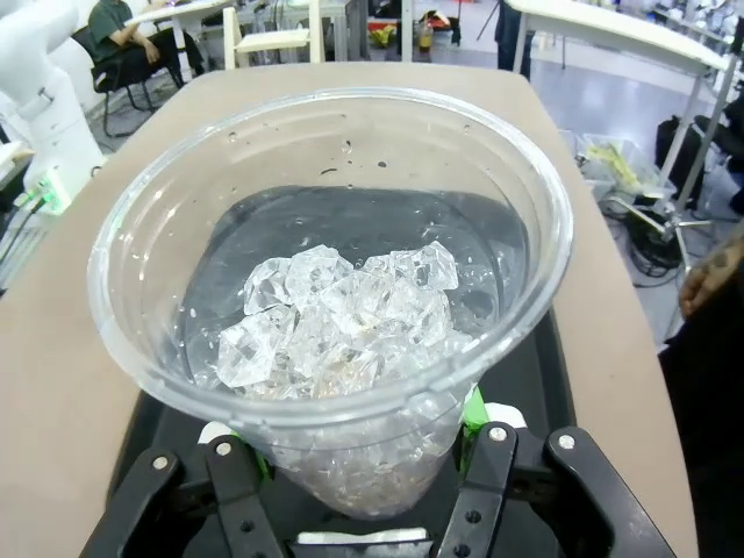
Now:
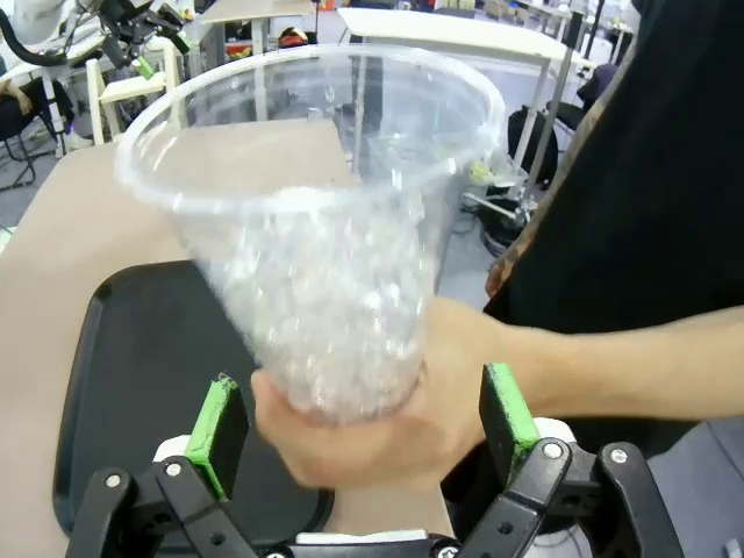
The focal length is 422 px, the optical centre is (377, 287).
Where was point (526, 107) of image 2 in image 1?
[676, 118]
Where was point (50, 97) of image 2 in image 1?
[180, 46]
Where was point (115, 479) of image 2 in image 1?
on the gripper
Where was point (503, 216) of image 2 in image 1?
[651, 229]
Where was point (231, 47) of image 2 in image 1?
[373, 23]
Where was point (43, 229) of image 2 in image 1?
[163, 140]
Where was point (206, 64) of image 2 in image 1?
[350, 36]
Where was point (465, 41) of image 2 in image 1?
[627, 33]
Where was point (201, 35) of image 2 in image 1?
[347, 0]
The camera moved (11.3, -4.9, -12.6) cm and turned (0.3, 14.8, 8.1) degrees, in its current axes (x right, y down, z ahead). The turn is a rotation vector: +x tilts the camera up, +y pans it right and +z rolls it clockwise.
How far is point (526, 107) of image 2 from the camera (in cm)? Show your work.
In image 1: (676, 118)
Lens distortion: too large to triangulate
Depth ≈ 225.5 cm
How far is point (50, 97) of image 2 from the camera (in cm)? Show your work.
In image 1: (180, 46)
Lens distortion: too large to triangulate
Depth ≈ 145.3 cm
